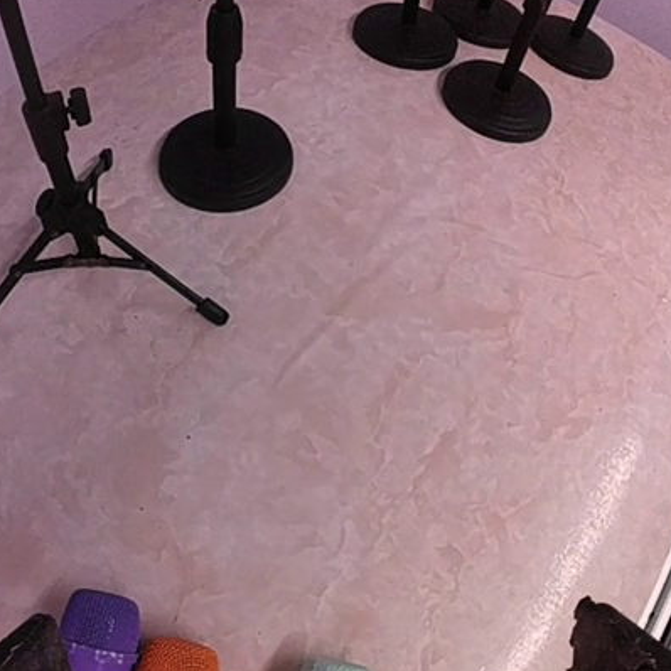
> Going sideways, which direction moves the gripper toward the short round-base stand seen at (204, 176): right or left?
Left
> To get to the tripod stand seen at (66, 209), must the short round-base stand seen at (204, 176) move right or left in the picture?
Left
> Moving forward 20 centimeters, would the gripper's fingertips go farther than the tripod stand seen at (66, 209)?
No
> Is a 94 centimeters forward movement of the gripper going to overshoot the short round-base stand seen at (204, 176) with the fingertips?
Yes
